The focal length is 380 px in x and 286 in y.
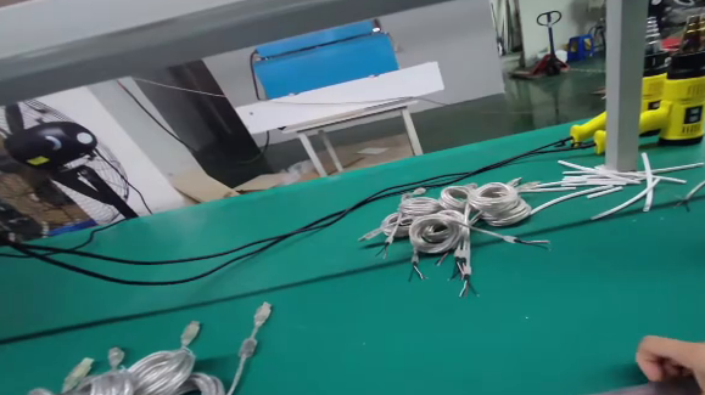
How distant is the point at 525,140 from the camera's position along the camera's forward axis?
96.4cm

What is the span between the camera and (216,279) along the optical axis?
68.2cm

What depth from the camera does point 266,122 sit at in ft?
8.807

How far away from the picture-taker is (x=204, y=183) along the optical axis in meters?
3.316

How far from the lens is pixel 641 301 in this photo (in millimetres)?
343

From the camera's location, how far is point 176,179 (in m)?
3.231

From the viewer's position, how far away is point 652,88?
2.417ft
